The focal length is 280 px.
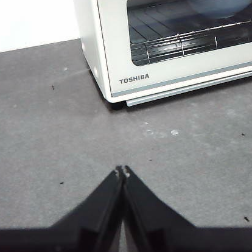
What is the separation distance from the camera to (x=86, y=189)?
0.29m

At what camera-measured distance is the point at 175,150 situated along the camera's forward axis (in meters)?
0.32

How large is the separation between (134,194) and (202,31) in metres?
0.32

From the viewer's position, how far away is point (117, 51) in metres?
0.35

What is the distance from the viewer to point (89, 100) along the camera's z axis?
17.40 inches

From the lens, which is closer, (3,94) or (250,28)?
(250,28)

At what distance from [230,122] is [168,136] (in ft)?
0.27

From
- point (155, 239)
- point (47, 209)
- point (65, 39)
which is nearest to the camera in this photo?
point (155, 239)

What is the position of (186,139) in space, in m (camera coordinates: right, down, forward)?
(0.073, 0.016, 0.339)

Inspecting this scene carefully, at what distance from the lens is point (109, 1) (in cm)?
30.8

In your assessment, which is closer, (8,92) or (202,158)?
(202,158)

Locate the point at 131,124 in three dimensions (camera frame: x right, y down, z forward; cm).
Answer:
(0.7, -0.2, 37.7)

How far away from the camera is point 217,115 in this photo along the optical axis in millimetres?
374

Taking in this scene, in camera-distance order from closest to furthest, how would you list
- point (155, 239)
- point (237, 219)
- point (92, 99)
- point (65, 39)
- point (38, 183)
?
1. point (155, 239)
2. point (237, 219)
3. point (38, 183)
4. point (92, 99)
5. point (65, 39)

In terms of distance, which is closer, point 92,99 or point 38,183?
point 38,183

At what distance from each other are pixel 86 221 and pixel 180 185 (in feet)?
0.69

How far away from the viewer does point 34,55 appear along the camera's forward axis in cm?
64.9

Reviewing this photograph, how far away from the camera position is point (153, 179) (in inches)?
11.43

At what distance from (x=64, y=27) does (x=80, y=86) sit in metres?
0.29

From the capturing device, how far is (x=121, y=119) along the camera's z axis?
38.9 cm

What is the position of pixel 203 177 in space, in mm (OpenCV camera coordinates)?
(79, 53, 286)

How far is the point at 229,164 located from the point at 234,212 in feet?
0.20

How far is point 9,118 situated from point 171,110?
24.5 centimetres
